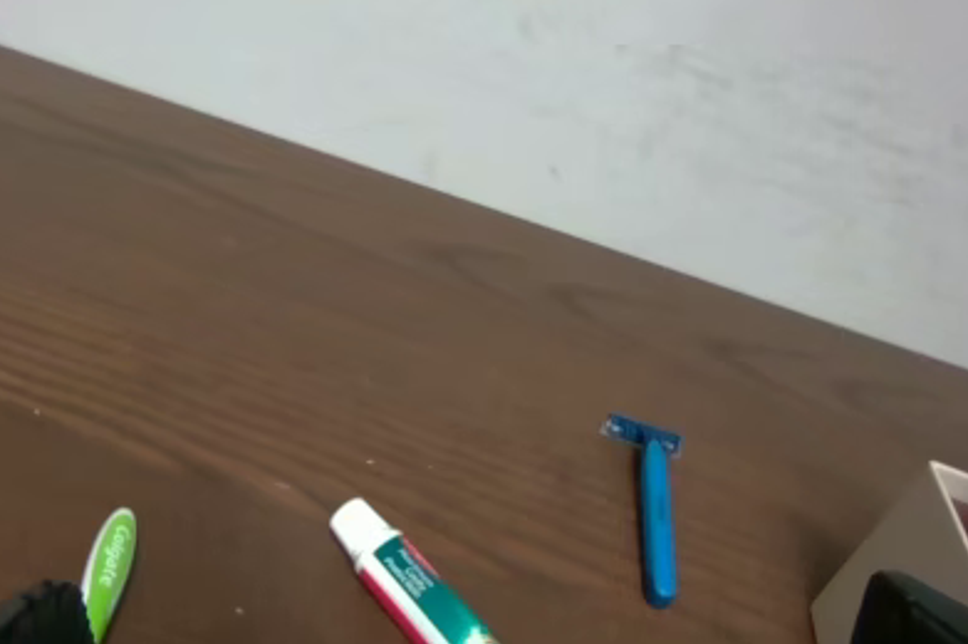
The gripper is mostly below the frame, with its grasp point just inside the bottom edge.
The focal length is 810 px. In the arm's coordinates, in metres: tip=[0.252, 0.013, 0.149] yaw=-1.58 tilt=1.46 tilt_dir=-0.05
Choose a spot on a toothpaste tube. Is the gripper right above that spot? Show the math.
Toothpaste tube: pixel (444, 625)
Going straight down, the gripper lands: below the picture
Gap right in the picture ≈ 0.043 m
Gap up in the picture ≈ 0.112 m
Picture right, in the arm's axes = (cos(yaw), sin(yaw)) = (cos(-1.58), sin(-1.58)) = (-0.009, -1.000)
Picture up, in the arm's axes = (-sin(yaw), cos(yaw)) = (1.000, -0.009)
Move = gap right × picture right + gap up × picture up = 0.043 × (-0.009, -1.000) + 0.112 × (1.000, -0.009) = (0.112, -0.044) m
Target = tip + move = (0.252, 0.013) + (0.112, -0.044) = (0.364, -0.031) m
Distance to move = √(0.112² + (-0.044)²) = 0.120 m
Lined up (within 0.02 m)? 0.120 ≥ 0.02, so no
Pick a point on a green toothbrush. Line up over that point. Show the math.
Green toothbrush: pixel (110, 563)
Going straight down, the gripper lands: below the picture
Gap right in the picture ≈ -0.068 m
Gap up in the picture ≈ 0.117 m
Picture right, in the arm's axes = (cos(yaw), sin(yaw)) = (cos(-1.58), sin(-1.58)) = (-0.009, -1.000)
Picture up, in the arm's axes = (-sin(yaw), cos(yaw)) = (1.000, -0.009)
Move = gap right × picture right + gap up × picture up = -0.068 × (-0.009, -1.000) + 0.117 × (1.000, -0.009) = (0.118, 0.067) m
Target = tip + move = (0.252, 0.013) + (0.118, 0.067) = (0.370, 0.080) m
Distance to move = √(0.118² + 0.067²) = 0.136 m
Lined up already (within 0.02 m)? 0.136 ≥ 0.02, so no
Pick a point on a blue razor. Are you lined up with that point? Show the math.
Blue razor: pixel (659, 442)
Going straight down, the gripper lands: below the picture
Gap right in the picture ≈ 0.154 m
Gap up in the picture ≈ 0.247 m
Picture right, in the arm's axes = (cos(yaw), sin(yaw)) = (cos(-1.58), sin(-1.58)) = (-0.009, -1.000)
Picture up, in the arm's axes = (-sin(yaw), cos(yaw)) = (1.000, -0.009)
Move = gap right × picture right + gap up × picture up = 0.154 × (-0.009, -1.000) + 0.247 × (1.000, -0.009) = (0.246, -0.156) m
Target = tip + move = (0.252, 0.013) + (0.246, -0.156) = (0.498, -0.143) m
Distance to move = √(0.246² + (-0.156)²) = 0.291 m
Lined up (within 0.02 m)? 0.291 ≥ 0.02, so no
